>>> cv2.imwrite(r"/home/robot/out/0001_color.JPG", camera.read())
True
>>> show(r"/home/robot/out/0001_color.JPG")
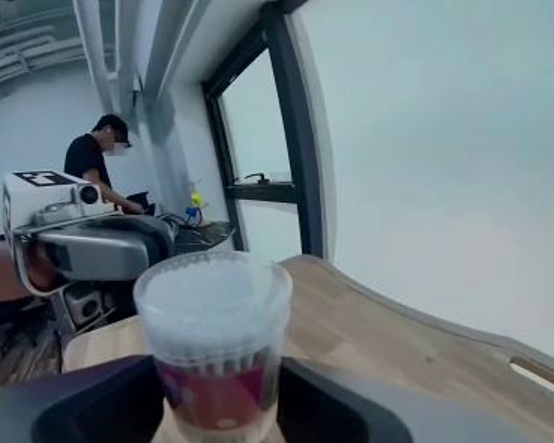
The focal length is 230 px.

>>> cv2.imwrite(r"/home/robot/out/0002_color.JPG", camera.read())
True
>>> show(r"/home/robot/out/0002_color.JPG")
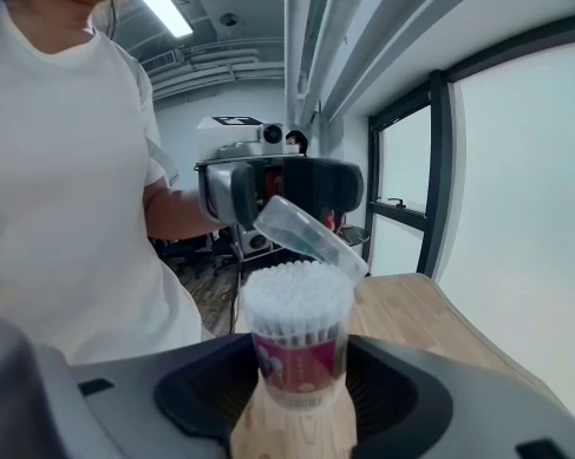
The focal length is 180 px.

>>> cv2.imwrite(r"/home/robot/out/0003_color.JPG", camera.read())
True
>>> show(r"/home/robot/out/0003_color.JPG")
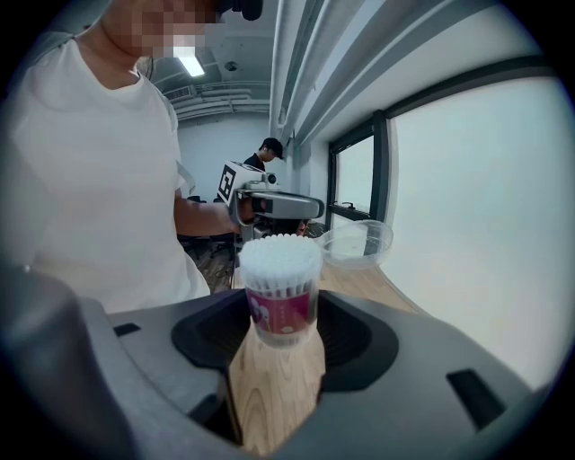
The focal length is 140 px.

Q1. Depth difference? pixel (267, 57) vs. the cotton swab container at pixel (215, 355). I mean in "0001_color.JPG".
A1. Pixel (267, 57) sits 100.8 cm further back.

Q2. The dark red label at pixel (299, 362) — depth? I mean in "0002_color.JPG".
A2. Estimated at 6.3 cm.

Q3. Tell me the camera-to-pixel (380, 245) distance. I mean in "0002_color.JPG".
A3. Its depth is about 158.7 cm.

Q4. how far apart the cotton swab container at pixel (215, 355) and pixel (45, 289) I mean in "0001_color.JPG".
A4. That's roughly 18.6 cm.

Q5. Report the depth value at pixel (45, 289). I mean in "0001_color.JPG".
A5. 12.0 cm.

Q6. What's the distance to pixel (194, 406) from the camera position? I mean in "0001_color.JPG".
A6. The camera is 6.1 cm from pixel (194, 406).

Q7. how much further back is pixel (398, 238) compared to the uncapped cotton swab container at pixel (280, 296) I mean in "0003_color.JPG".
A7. Just about 75.8 cm.

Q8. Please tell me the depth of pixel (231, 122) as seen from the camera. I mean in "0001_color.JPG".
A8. It's about 157.4 cm away.

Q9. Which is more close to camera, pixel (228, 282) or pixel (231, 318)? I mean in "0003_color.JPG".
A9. Pixel (231, 318) is nearer the lens.

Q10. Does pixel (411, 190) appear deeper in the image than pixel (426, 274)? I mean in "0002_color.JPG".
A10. Yes

